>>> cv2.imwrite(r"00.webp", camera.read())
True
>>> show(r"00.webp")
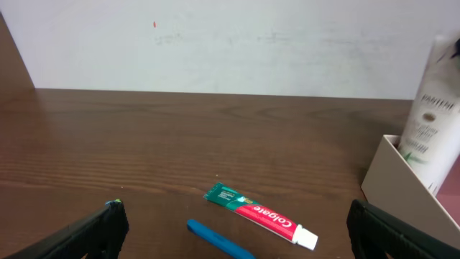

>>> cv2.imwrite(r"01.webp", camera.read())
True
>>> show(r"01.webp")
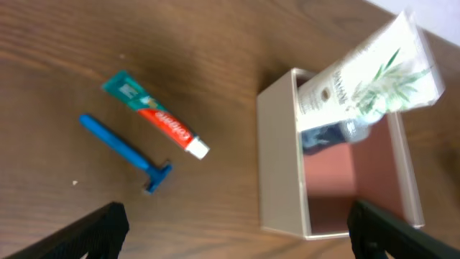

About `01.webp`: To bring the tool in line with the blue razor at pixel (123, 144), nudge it left.
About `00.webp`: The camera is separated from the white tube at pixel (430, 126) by 22.4 centimeters.
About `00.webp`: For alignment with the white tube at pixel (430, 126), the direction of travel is right.
